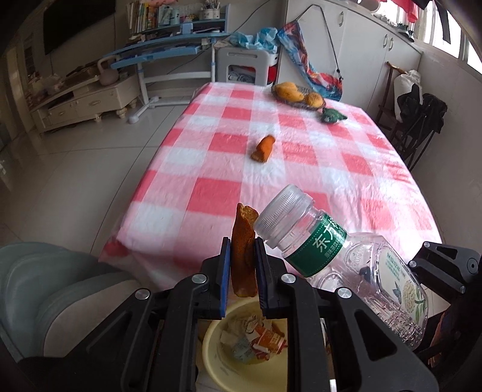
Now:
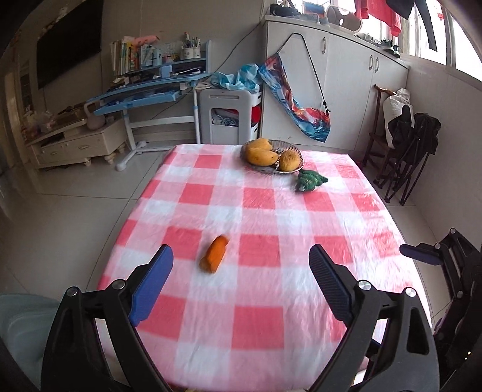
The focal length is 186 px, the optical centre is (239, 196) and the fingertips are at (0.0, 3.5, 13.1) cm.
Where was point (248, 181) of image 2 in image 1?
[280, 110]
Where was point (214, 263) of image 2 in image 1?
[266, 154]
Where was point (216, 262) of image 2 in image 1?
[267, 153]
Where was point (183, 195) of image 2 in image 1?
[225, 114]
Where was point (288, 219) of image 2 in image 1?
[318, 138]
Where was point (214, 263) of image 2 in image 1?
[265, 153]
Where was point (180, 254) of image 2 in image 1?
[230, 150]
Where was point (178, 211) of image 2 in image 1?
[222, 123]
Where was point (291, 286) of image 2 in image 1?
[330, 180]
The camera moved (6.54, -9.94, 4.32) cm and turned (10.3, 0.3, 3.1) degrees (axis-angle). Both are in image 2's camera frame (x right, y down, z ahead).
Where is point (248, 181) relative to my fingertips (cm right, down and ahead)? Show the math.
Same point in image 1: (280, 110)
Lens distortion: too large to triangulate
Depth ≈ 37.3 cm
Right of the camera = (x - centre x) * depth / focal length = (248 - 239) * 37.3 / 186 = 1.8 cm
Down from the camera = (y - centre y) * depth / focal length = (181 - 196) * 37.3 / 186 = -3.0 cm
Offset = (right, down, depth) - fingertips = (1.8, -3.0, 37.3) - (0.0, 3.5, 13.1) = (1.8, -6.5, 24.2) cm
Is that point where the fingertips would close? no
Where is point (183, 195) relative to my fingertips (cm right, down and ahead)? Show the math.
Same point in image 1: (225, 114)
Lens distortion: too large to triangulate
Depth ≈ 33.5 cm
Right of the camera ≈ -10.4 cm
Down from the camera ≈ -0.1 cm
Offset = (right, down, depth) - fingertips = (-10.4, -0.1, 33.5) - (0.0, 3.5, 13.1) = (-10.4, -3.6, 20.4) cm
Is that point where the fingertips would close? no
